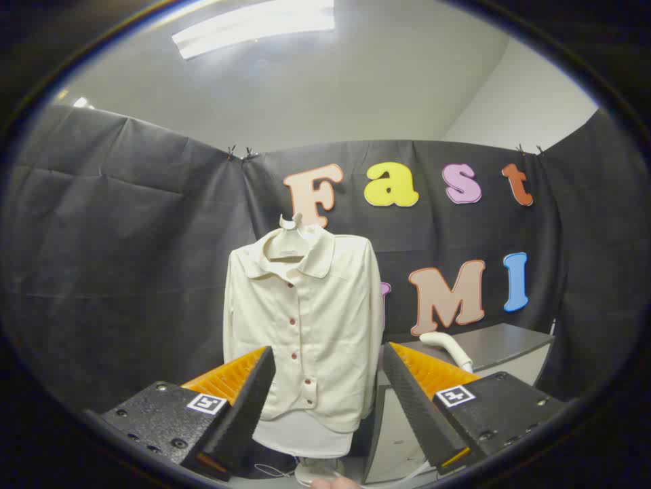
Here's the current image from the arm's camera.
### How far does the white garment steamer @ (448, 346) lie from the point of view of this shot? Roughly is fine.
49cm.

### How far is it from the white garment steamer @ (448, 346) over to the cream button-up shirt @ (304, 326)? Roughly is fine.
41cm.

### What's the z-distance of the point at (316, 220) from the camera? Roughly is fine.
93cm.

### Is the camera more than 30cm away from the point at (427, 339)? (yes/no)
Yes.

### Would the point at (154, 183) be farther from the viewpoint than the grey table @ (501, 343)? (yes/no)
Yes.

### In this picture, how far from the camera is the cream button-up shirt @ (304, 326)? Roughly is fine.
47cm.

